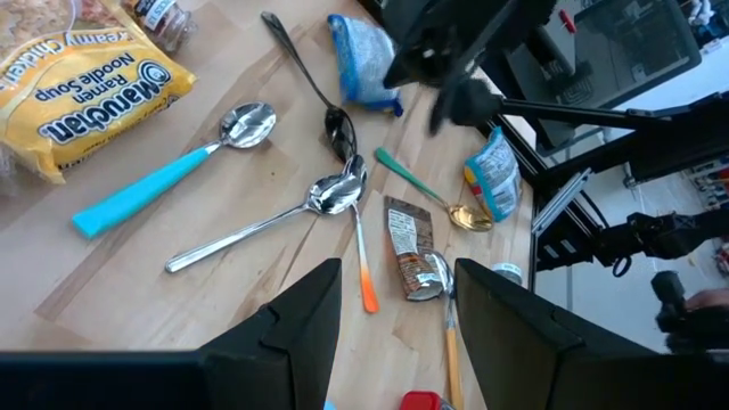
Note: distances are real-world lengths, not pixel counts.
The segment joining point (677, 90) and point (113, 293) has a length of 4128 mm.
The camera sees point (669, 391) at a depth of 41 mm.
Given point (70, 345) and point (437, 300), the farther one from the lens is point (437, 300).
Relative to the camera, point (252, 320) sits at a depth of 68 mm.
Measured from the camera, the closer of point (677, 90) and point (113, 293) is point (113, 293).
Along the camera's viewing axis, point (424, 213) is 485 mm out.
